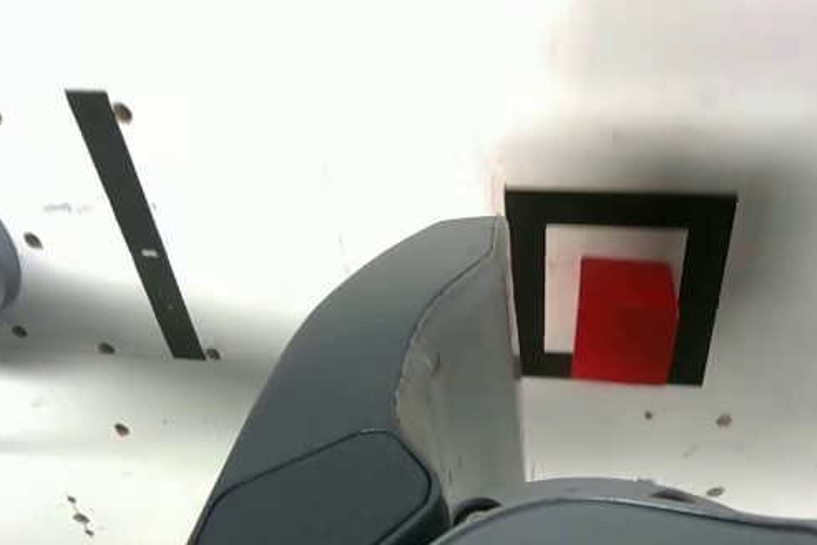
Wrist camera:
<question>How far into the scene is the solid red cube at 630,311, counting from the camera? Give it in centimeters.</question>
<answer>About 25.7 centimeters from the camera.</answer>
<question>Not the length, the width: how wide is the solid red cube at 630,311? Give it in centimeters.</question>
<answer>3.9 centimeters, roughly.</answer>
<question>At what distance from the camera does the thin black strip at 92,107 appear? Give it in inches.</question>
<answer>The camera is 11.1 inches from the thin black strip at 92,107.</answer>
